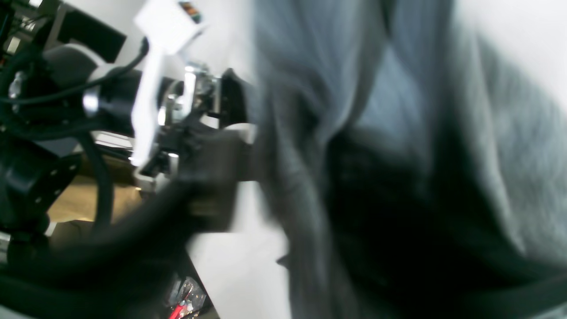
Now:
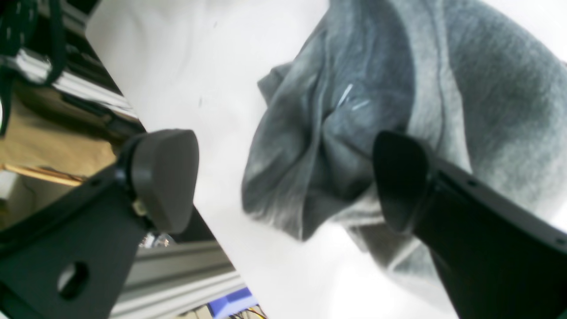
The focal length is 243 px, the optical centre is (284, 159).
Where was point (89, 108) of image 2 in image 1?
[118, 155]
